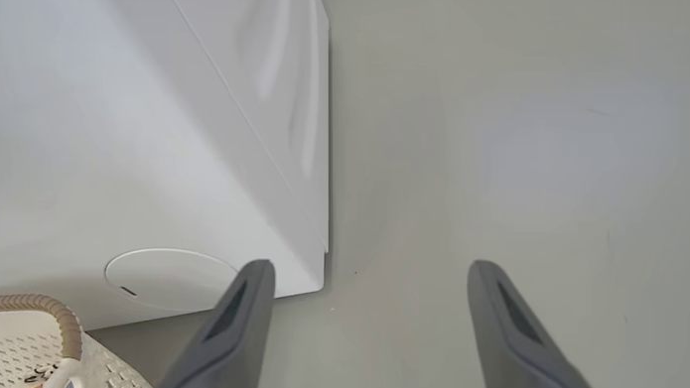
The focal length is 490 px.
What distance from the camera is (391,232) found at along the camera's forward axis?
0.460m

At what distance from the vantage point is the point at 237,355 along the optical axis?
8.3 cm

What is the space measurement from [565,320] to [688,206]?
138 mm

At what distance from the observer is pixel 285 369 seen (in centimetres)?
41.8

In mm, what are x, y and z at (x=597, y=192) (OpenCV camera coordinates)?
(218, -1, 413)

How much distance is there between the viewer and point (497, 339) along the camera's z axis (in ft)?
0.285

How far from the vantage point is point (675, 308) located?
342 millimetres

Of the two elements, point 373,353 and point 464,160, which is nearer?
point 373,353

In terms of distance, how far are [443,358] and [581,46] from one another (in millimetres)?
363

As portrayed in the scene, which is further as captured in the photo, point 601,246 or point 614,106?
point 614,106

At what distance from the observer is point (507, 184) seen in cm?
44.7

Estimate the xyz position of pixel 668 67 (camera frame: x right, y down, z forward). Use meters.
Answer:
(0.315, -0.122, 0.461)

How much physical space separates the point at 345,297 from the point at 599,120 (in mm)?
289

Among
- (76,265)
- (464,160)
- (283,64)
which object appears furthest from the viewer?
(464,160)

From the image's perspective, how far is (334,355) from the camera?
1.346 feet

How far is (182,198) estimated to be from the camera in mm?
317

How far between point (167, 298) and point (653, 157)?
1.441 ft

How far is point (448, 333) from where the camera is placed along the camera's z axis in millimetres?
389

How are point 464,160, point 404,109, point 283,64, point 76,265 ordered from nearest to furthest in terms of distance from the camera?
1. point 76,265
2. point 283,64
3. point 464,160
4. point 404,109

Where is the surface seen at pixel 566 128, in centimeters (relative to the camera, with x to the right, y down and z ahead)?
(21.3, -6.2, 46.0)

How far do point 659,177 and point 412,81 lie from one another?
27.4 cm

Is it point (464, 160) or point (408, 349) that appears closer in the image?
point (408, 349)

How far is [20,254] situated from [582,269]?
430mm
